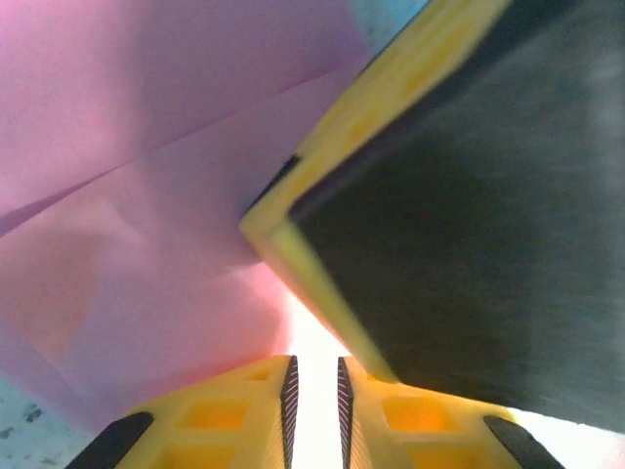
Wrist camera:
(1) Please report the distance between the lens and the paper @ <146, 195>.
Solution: 7 cm
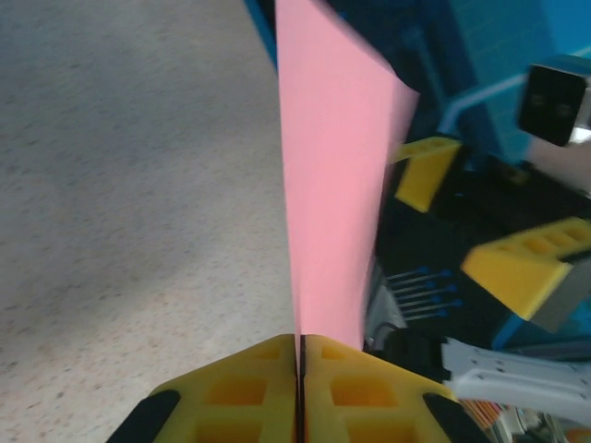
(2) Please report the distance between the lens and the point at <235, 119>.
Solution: 51 cm
